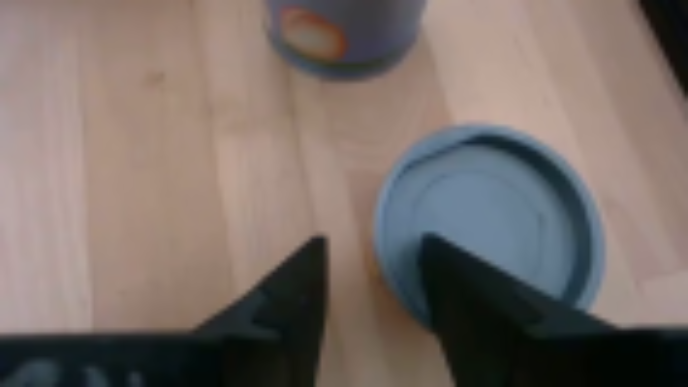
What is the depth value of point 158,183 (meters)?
0.135
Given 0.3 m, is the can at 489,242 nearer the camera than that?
yes
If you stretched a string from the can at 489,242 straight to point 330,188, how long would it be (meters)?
0.058
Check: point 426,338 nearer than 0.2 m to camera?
yes
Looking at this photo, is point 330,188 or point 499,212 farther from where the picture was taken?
point 330,188
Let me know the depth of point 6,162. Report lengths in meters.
0.135
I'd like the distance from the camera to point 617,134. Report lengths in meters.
0.147
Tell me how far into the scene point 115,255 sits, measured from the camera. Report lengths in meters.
0.128
